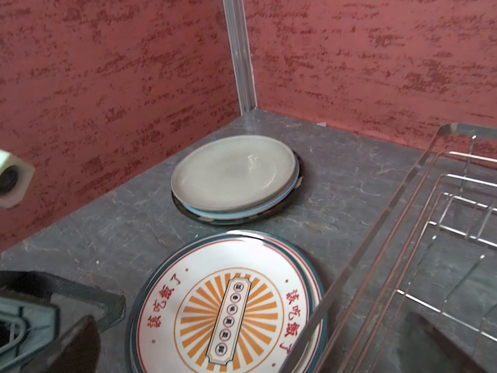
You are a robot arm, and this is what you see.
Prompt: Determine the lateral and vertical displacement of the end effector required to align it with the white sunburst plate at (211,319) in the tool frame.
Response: Left: 3.1 centimeters, then down: 19.7 centimeters

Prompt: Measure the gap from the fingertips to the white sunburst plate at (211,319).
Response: Approximately 25.2 centimeters

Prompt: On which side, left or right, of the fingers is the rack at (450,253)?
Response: Right

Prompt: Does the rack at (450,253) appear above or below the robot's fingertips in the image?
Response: Above

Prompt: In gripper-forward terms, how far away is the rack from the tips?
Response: Approximately 20.9 centimeters

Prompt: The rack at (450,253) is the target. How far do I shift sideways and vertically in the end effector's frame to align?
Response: Right: 24.5 centimeters, then down: 16.5 centimeters

